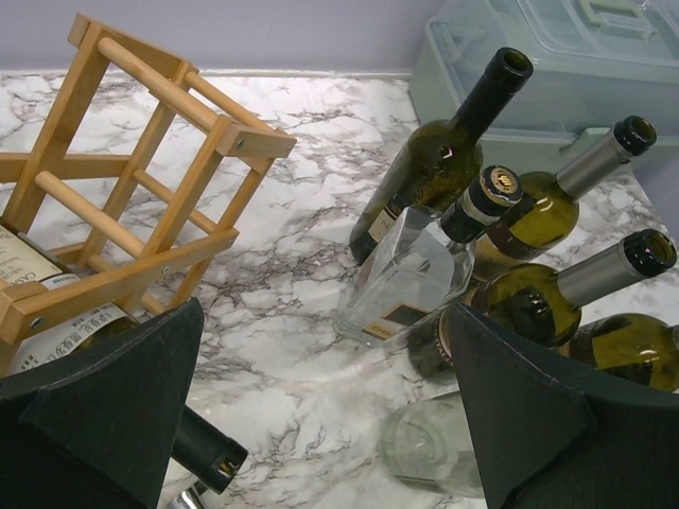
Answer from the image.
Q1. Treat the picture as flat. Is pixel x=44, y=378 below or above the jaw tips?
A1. below

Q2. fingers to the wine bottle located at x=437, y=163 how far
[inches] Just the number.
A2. 10

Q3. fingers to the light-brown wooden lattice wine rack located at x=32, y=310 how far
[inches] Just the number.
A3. 6

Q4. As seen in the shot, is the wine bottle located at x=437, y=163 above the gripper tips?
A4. yes

